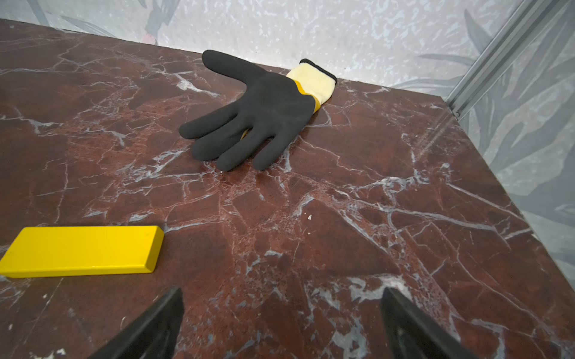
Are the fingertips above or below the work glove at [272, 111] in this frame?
Below

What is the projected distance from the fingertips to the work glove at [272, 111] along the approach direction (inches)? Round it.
Approximately 8 in

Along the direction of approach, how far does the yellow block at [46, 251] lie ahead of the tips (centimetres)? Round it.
Approximately 4 cm

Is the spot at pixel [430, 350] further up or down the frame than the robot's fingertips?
Down

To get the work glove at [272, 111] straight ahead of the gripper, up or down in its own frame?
Up

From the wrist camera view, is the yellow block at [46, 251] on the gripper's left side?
Yes

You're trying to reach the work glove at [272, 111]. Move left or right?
Left

